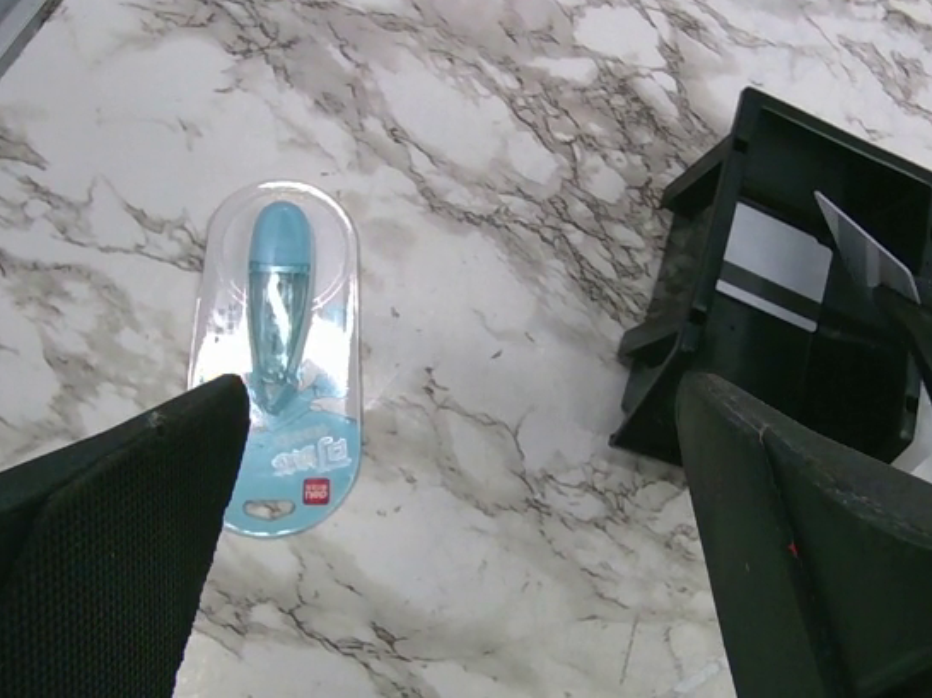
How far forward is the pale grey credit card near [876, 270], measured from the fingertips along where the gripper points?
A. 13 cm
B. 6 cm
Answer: A. 13 cm
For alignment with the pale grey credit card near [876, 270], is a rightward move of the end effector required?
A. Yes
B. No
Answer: A. Yes
